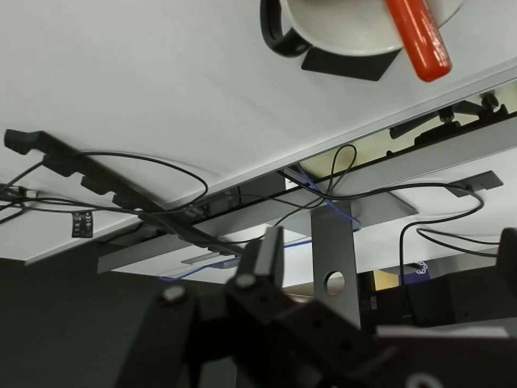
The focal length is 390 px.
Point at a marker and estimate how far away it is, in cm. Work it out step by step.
Pixel: (419, 41)
Edge pixels: (402, 43), (437, 28)
Span in pixels = sqrt((437 - 402)^2 + (43 - 28)^2) = 38 px
Physical span: about 1.8 cm
Distance from the camera = focal length * physical span / span in pixels = 390 * 1.8 / 38 = 18.5 cm
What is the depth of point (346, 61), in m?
0.348
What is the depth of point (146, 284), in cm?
118.2
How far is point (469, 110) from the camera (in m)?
0.494
